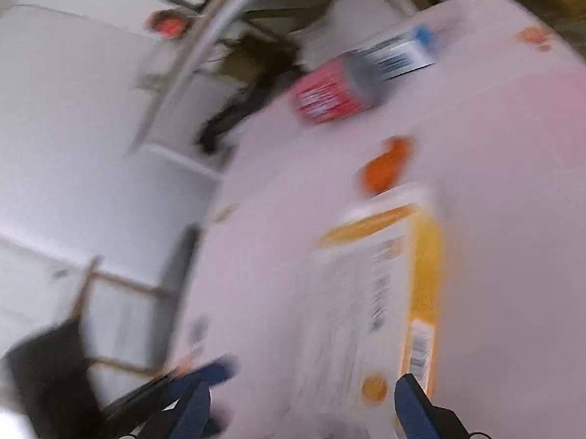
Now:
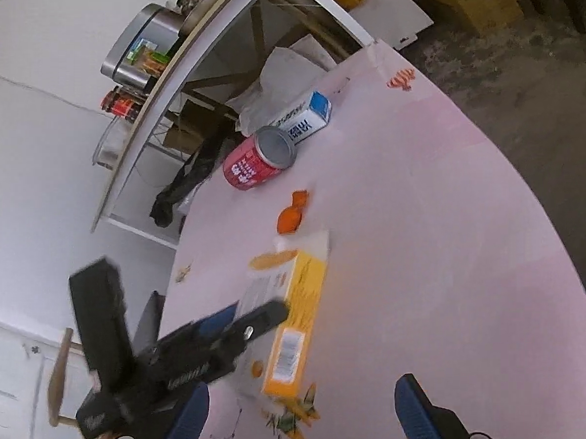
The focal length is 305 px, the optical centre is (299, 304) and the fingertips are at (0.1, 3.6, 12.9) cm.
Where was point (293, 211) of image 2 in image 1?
[388, 162]
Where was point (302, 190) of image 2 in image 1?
[401, 136]
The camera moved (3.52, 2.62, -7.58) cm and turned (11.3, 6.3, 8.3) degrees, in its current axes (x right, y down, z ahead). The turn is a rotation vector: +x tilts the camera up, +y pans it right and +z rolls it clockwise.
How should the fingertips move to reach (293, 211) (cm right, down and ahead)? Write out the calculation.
In image 1: (388, 162)
Lens distortion: too large to triangulate
Depth by eye ≈ 30.2 cm
Right of the camera ≈ -0.6 cm
Down from the camera ≈ -9.5 cm
Offset = (right, down, depth) - fingertips = (-0.6, -9.5, 30.2) - (0.1, 3.6, 12.9) = (-0.7, -13.1, 17.3) cm
Would closing now pinch that exact spot? no
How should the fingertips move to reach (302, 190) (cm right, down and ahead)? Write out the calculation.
In image 1: (401, 136)
Lens distortion: too large to triangulate
Depth by eye ≈ 31.0 cm
Right of the camera ≈ 0.4 cm
Down from the camera ≈ -12.3 cm
Offset = (right, down, depth) - fingertips = (0.4, -12.3, 31.0) - (0.1, 3.6, 12.9) = (0.3, -15.9, 18.1) cm
Would closing now pinch that exact spot? no
